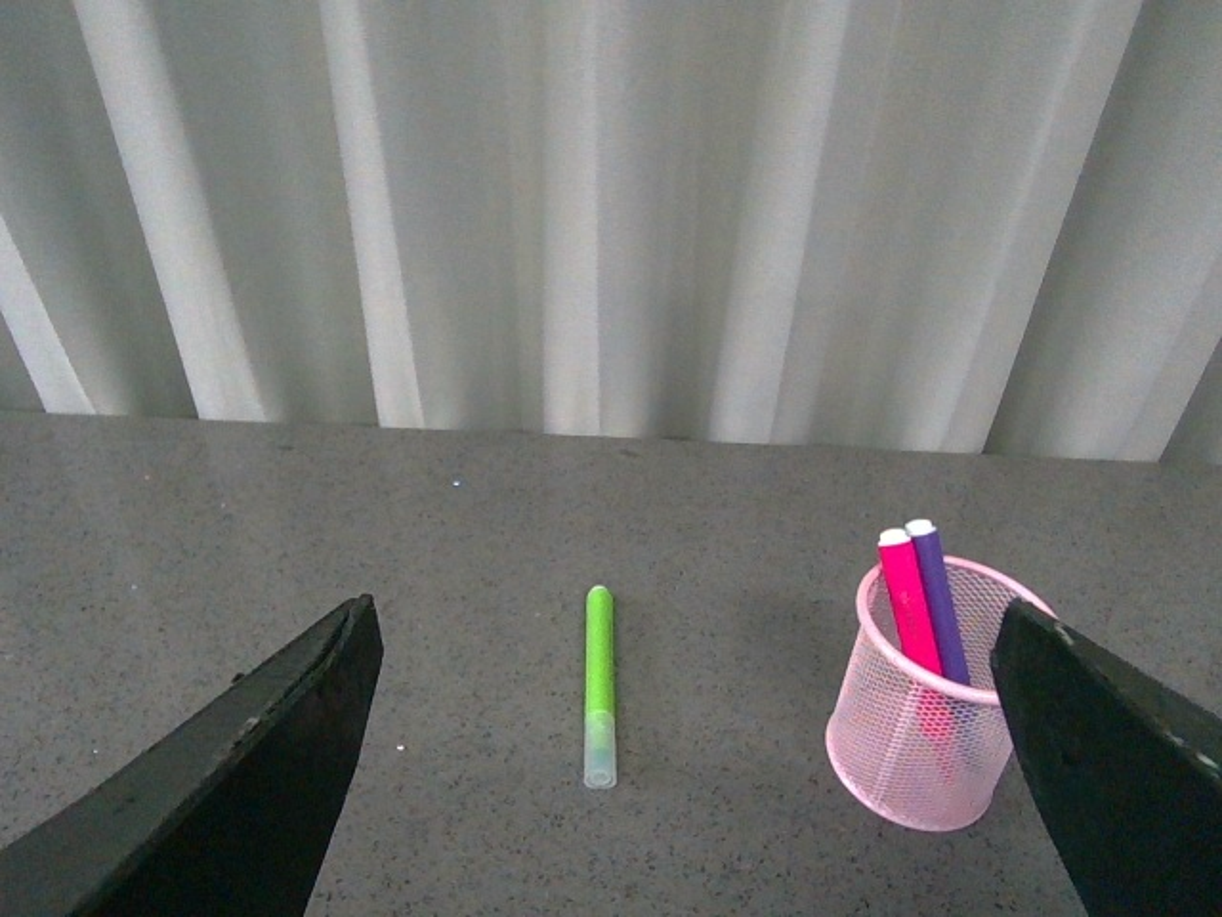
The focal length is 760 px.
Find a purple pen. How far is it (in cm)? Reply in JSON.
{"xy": [923, 533], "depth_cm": 32.4}
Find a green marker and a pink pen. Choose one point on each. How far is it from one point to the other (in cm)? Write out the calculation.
Green marker: at (600, 606), depth ≈ 46.3 cm
Pink pen: at (902, 572), depth ≈ 32.4 cm
Difference in the image plane ≈ 13.6 cm
Depth difference = 46.3 − 32.4 = 13.9 cm
Distance = √(difference in the image plane² + depth difference²) = √(13.6² + 13.9²) = 19.4 cm
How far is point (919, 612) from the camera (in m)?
0.324
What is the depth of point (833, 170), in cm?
54.2
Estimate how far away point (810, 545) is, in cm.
54.5
